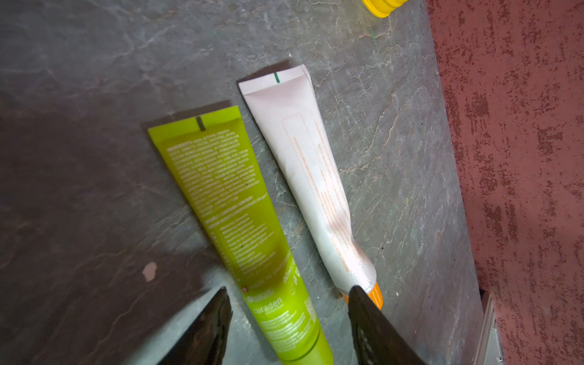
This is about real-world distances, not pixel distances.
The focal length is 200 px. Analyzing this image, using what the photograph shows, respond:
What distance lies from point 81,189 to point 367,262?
0.525ft

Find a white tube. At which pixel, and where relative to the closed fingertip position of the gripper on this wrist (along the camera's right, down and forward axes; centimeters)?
[312,177], offset (1.4, -5.3, 3.4)

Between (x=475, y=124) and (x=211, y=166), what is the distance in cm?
48.6

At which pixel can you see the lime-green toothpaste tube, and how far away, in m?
(228,202), 0.097 m

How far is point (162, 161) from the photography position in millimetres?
98

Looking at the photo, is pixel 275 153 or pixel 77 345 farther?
pixel 275 153

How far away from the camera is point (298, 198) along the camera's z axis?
0.131 metres

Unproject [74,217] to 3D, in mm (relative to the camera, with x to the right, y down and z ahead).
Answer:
(-84, 13, 79)

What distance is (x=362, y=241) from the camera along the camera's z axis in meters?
0.191

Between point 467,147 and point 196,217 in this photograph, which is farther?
point 467,147

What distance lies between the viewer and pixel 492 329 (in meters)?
0.453

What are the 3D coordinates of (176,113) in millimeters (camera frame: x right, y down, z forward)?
(-57, -32, 103)

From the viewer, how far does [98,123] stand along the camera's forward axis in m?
0.085

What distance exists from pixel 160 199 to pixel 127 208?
1.3 centimetres

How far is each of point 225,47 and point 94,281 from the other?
0.409 ft

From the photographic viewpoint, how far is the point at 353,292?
9.0 cm

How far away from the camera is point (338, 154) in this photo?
176mm

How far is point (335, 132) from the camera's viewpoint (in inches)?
6.91

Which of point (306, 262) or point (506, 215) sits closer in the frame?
point (306, 262)
